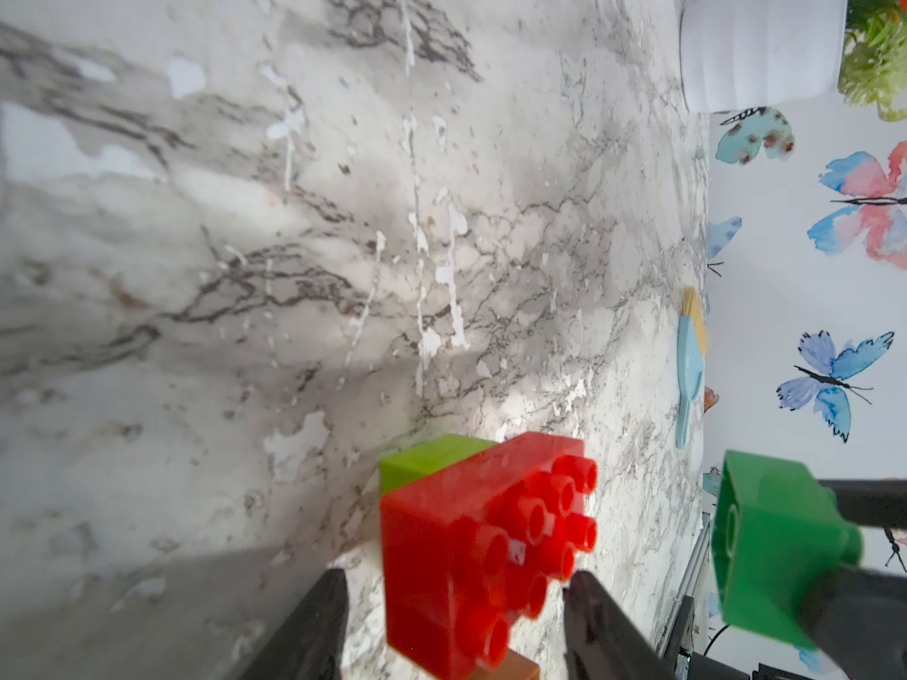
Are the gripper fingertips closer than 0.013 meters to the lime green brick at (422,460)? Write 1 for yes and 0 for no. 0
